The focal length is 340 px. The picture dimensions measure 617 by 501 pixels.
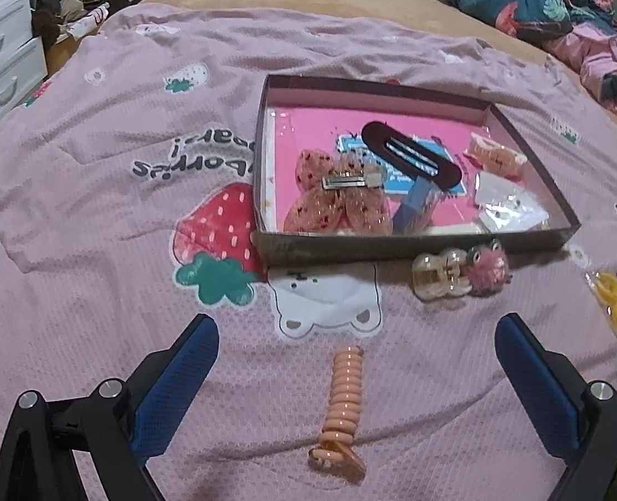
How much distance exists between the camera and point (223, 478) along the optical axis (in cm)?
15.3

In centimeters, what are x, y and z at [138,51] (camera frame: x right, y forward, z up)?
(-29.0, 43.2, 31.0)

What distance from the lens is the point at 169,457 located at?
6.18 inches

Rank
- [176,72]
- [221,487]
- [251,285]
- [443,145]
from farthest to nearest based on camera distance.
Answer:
[176,72] > [443,145] > [251,285] > [221,487]

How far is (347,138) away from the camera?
1.133 feet

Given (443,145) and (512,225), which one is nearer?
(512,225)

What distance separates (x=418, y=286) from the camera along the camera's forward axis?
0.240 meters

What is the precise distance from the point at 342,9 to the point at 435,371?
2.842 ft

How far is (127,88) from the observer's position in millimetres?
357

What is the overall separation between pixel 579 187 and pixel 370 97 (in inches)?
12.17

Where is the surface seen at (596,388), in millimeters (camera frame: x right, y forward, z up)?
(69, 56, -37)

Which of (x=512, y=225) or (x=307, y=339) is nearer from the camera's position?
(x=307, y=339)

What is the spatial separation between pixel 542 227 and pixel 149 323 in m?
0.372

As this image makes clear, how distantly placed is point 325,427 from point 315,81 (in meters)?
0.347

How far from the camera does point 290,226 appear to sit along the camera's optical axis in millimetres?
262

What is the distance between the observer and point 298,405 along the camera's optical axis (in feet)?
0.611

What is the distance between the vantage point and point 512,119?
0.422 meters

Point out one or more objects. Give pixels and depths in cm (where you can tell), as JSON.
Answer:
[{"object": "shallow box", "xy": [410, 242], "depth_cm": 23.4}, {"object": "dark oval hair clip", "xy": [410, 155], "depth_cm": 31.2}, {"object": "pink strawberry-print blanket", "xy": [78, 260], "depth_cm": 22.4}, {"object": "peach coiled hair tie", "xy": [342, 412]}, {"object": "fluffy pink frog clip", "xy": [489, 269], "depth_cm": 23.0}, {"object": "reddish bow clip", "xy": [335, 200], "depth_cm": 26.4}]
